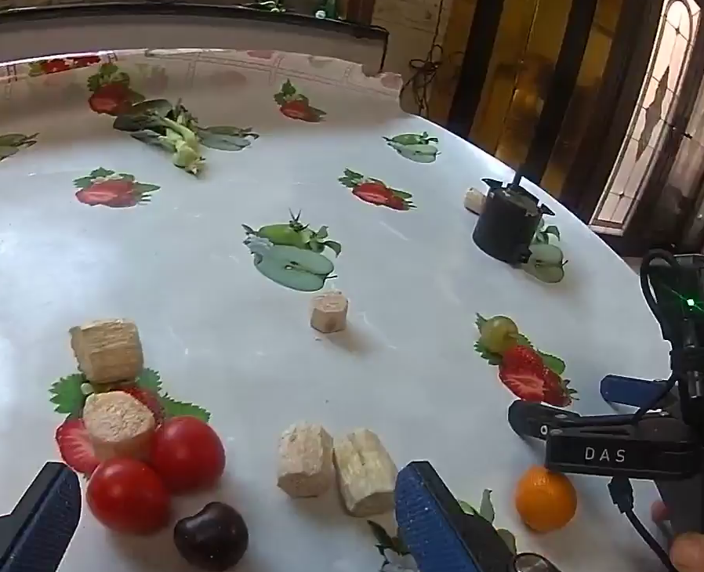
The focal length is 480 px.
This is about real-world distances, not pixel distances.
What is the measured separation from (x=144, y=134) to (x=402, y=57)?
1.231m

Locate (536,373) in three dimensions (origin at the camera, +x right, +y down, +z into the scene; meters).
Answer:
(0.136, 0.058, 0.330)

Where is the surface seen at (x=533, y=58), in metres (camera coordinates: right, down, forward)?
(0.585, -0.688, 1.289)

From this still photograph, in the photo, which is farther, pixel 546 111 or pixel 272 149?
pixel 546 111

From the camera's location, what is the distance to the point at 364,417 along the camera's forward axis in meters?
0.254

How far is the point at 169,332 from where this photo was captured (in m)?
0.264

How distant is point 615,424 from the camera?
211 millimetres

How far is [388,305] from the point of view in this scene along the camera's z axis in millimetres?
345

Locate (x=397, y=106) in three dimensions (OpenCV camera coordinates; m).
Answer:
(0.090, -0.310, 0.805)

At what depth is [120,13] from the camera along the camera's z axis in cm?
105.5

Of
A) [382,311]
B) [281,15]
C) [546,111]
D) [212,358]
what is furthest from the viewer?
[546,111]

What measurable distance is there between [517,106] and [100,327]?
4.790ft

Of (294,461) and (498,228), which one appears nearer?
(294,461)

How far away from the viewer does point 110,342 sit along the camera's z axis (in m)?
0.209

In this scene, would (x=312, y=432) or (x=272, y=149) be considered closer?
(x=312, y=432)

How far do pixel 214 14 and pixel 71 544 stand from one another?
1.374 metres

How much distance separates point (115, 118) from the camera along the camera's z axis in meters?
0.531

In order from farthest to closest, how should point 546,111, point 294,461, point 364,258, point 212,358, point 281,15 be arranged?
point 546,111
point 281,15
point 364,258
point 212,358
point 294,461

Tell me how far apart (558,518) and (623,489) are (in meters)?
0.065

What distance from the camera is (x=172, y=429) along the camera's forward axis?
0.597 feet

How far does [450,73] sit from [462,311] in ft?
4.603

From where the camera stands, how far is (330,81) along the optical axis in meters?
0.719

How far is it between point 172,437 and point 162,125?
0.422 m
